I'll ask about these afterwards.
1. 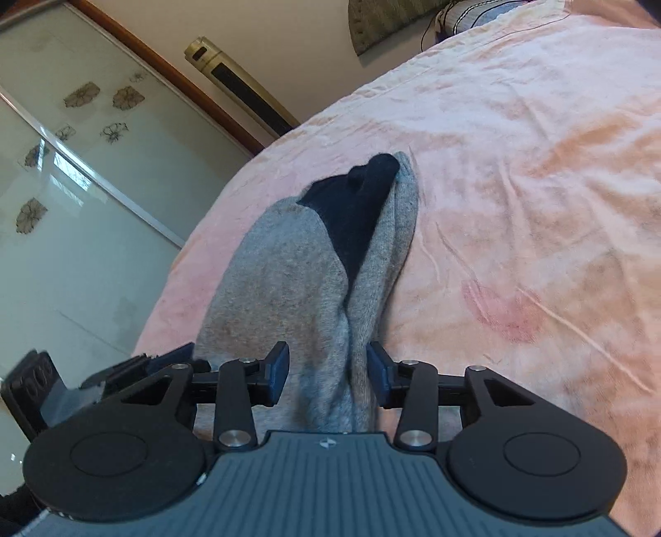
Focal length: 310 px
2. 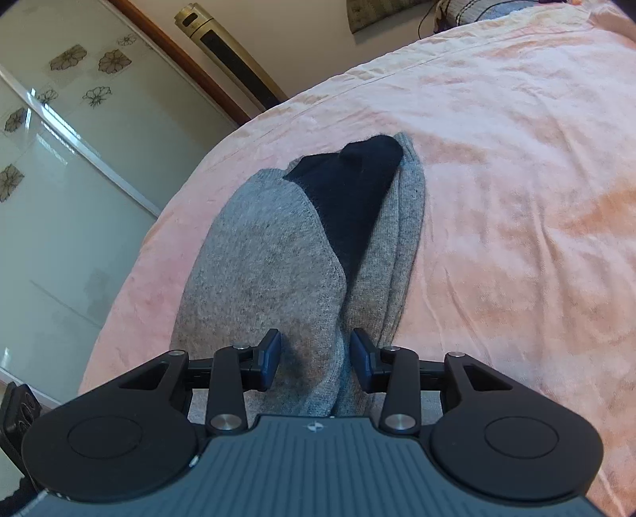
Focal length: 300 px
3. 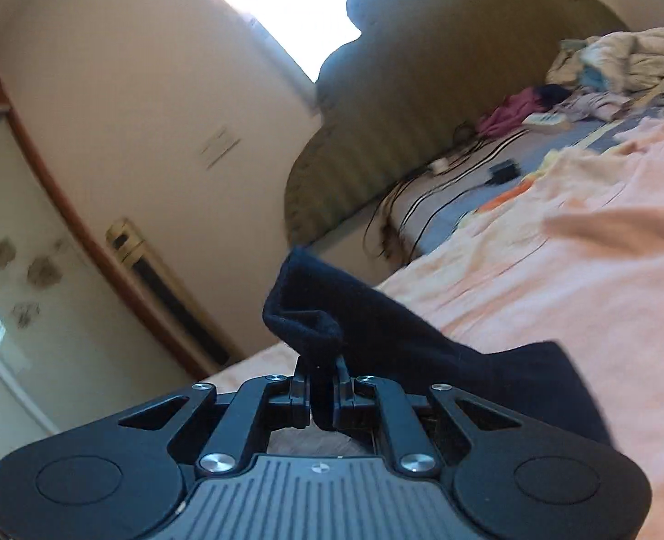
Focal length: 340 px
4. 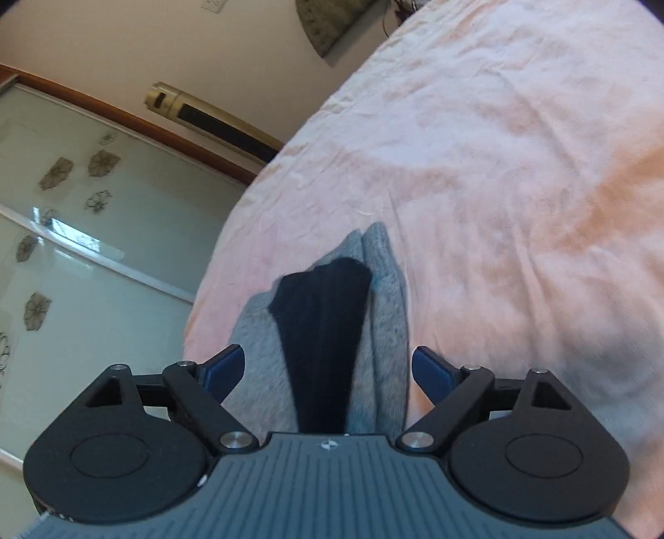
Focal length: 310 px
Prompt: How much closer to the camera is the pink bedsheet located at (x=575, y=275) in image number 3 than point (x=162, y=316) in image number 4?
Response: 67.9 cm

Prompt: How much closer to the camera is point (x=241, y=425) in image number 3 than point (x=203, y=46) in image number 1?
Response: 86.7 cm

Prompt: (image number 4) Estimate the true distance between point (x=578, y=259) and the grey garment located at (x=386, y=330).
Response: 10.9 cm

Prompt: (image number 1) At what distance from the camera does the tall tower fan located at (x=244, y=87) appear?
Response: 106.9 cm

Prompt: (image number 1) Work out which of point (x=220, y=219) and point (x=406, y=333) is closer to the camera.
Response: Point (x=406, y=333)

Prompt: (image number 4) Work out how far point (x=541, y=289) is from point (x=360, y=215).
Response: 17.4 cm

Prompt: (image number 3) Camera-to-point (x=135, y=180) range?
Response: 123.1 cm

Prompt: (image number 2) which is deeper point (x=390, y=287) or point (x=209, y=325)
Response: Point (x=209, y=325)

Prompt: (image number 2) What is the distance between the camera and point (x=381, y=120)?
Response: 29.6 cm

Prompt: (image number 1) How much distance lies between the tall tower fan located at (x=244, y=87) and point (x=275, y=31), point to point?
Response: 31.9 cm

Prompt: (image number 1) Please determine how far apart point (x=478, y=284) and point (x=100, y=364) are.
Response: 96.0 cm

